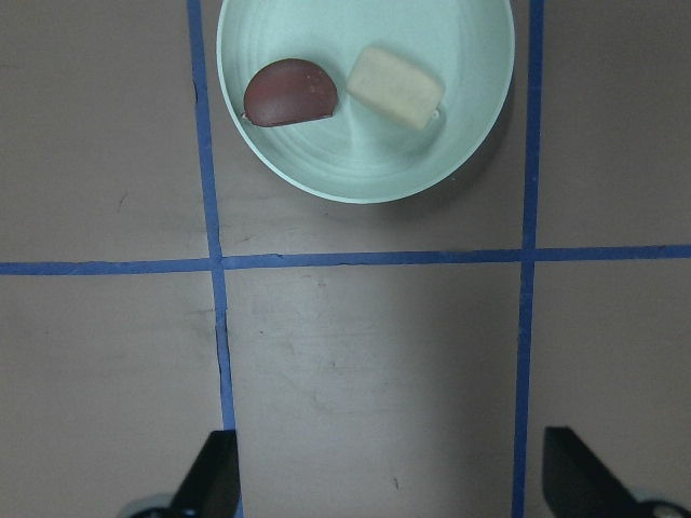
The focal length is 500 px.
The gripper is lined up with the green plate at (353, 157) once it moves 0.9 centimetres to the left and 11.2 centimetres up.
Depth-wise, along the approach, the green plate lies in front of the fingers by 22.1 centimetres.
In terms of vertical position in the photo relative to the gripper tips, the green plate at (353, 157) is further up.
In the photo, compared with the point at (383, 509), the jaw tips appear higher.
